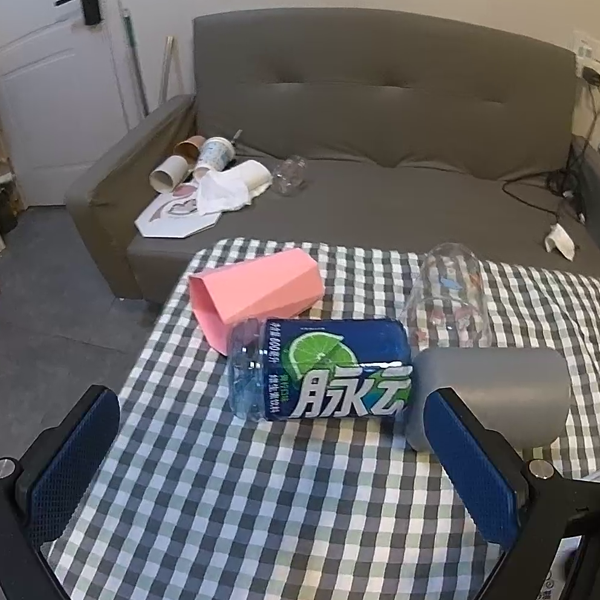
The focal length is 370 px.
Planning a pinch grasp on the blue-labelled bottle: how wide is it? [meters] Just the number.
=> 0.060
Given the blue-labelled bottle and the white paper cup near (164, 179), return the one farther from the camera.
=> white paper cup
How long would the blue-labelled bottle be if I held it up to a ruler? [meters] Just the number.
=> 0.111
